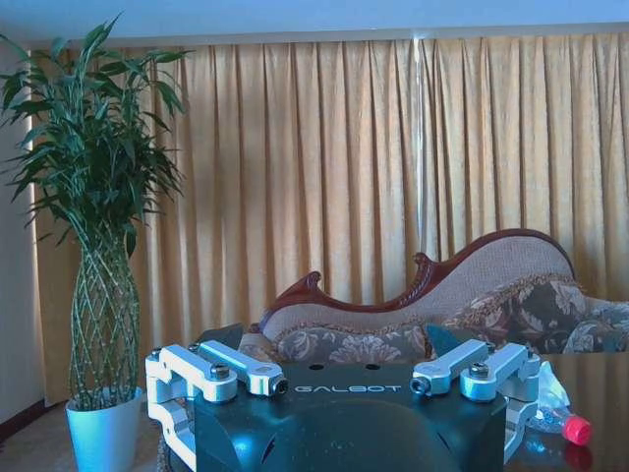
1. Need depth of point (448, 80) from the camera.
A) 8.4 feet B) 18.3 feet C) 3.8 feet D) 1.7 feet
A
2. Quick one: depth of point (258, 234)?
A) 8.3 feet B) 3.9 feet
A
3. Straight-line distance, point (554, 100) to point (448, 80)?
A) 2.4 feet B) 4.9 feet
A
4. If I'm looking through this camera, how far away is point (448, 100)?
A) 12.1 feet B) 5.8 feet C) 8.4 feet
C
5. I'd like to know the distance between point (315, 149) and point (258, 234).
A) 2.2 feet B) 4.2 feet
A
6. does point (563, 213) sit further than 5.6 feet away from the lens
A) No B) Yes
B
